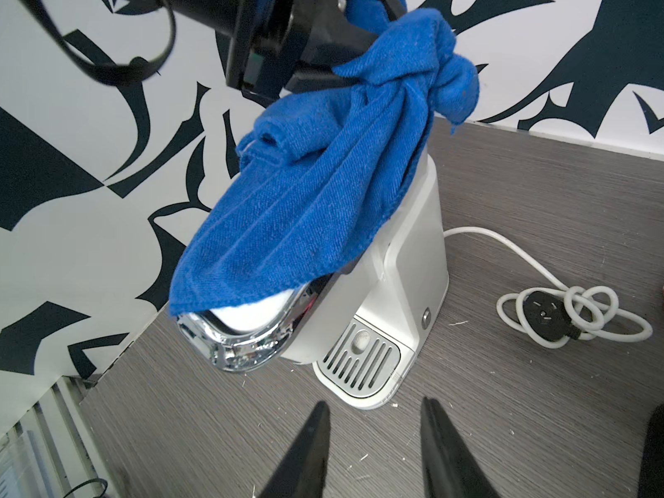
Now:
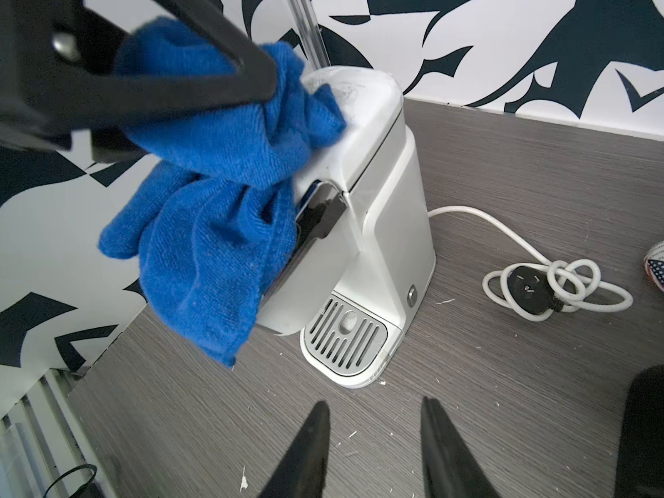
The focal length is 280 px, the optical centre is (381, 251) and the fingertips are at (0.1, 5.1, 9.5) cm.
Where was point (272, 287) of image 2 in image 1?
[299, 326]
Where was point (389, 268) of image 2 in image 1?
[405, 292]
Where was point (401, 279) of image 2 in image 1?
[416, 302]
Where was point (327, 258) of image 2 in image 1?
[348, 290]
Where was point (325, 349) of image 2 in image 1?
[337, 369]
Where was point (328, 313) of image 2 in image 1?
[341, 335]
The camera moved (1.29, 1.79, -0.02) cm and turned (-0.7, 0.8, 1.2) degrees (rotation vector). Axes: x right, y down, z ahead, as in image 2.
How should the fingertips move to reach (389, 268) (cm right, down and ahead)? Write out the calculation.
Same point in image 1: (405, 292)
Lens distortion: small, but non-square pixels can throw off triangulation
Estimated depth ≈ 24.0 cm
Right of the camera ≈ 0.7 cm
Down from the camera ≈ 1.3 cm
From the fingertips = (right, down, depth) - fingertips = (0.7, 1.3, 24.0) - (0.1, 5.1, 9.5) = (0.6, -3.8, 14.5) cm
Between the fingers? no
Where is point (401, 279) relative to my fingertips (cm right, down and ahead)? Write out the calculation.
Same point in image 1: (416, 302)
Lens distortion: small, but non-square pixels can throw off triangulation
Estimated depth ≈ 27.2 cm
Right of the camera ≈ 2.0 cm
Down from the camera ≈ 2.5 cm
From the fingertips = (right, down, depth) - fingertips = (2.0, 2.5, 27.2) - (0.1, 5.1, 9.5) = (1.9, -2.6, 17.7) cm
Between the fingers? no
